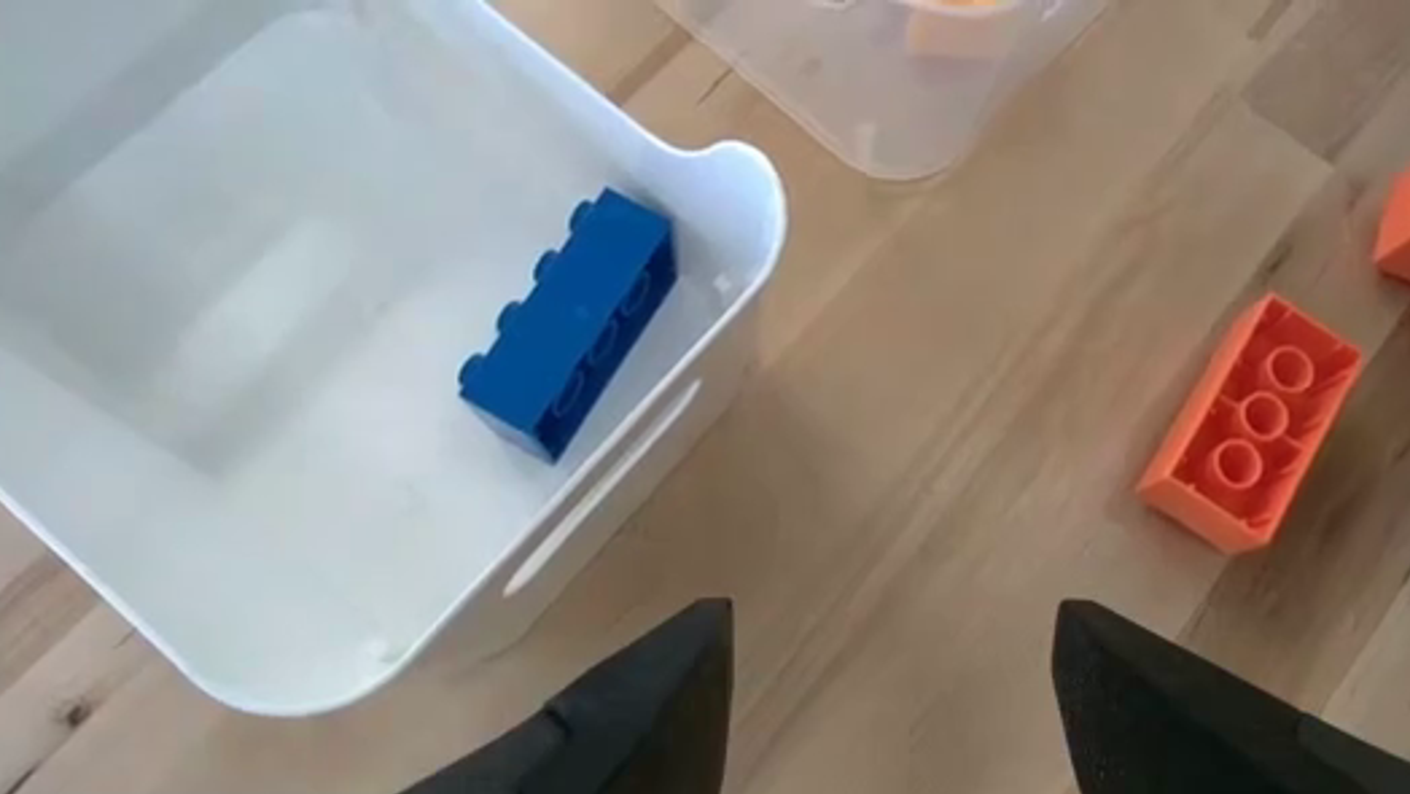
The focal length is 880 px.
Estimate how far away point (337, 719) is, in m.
0.219
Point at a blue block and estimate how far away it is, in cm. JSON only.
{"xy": [534, 380], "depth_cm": 20.7}
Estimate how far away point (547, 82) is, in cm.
20.6
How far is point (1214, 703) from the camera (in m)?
0.077
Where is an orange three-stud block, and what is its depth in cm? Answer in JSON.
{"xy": [1239, 448], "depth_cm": 23.0}
